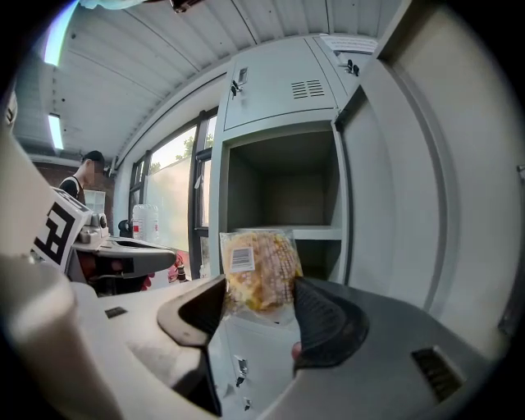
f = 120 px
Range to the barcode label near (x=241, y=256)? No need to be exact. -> Roughly 8 centimetres.
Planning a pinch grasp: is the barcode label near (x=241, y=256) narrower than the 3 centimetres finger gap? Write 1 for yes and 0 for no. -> 1
